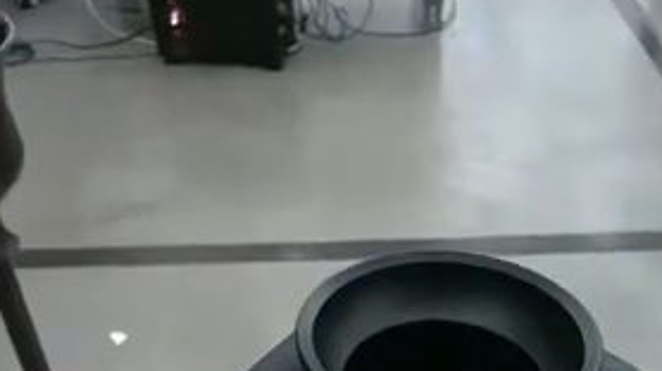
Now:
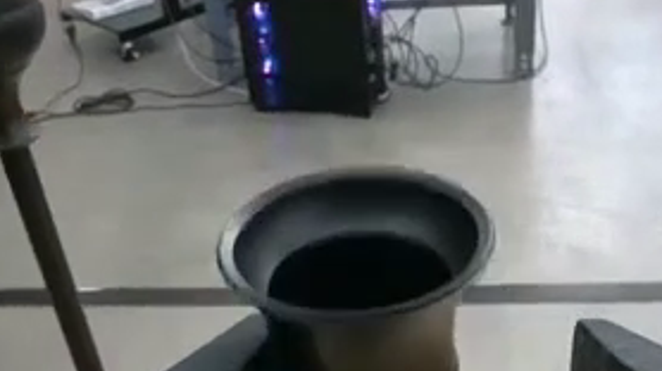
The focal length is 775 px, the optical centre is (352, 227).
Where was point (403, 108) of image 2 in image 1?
[314, 60]
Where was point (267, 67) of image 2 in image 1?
[175, 19]
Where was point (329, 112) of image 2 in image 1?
[239, 65]
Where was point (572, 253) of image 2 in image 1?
[479, 207]
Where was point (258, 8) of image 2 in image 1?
out of view
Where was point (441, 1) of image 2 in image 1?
out of view
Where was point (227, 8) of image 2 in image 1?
out of view
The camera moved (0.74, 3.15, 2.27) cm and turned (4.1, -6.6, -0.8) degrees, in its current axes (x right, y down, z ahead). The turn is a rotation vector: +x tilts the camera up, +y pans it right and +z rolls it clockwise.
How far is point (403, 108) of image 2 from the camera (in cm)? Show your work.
Same point in image 1: (314, 60)
Lens distortion: small
With the camera's turn undone = (314, 60) rotated by (-4.1, 6.6, 0.8) degrees = (405, 117)
Parallax in y = 117 - 108 = 9 px, too small to triangulate
Estimated depth ≈ 272.7 cm
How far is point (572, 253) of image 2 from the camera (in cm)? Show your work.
Same point in image 1: (479, 207)
Lens distortion: small
With the camera's turn undone = (479, 207) rotated by (-4.1, 6.6, 0.8) degrees = (573, 265)
Parallax in y = 265 - 253 = 12 px
Pixels from centre = 265 - 227 = 38 px
Depth = (focal length · move down - pixels from centre · move ahead) / parallax = (775 · 3.15 - 38 · 2.27) / 12 = (2441.25 - 86.26) / 12 = 2354.99 / 12 = 196.2 cm
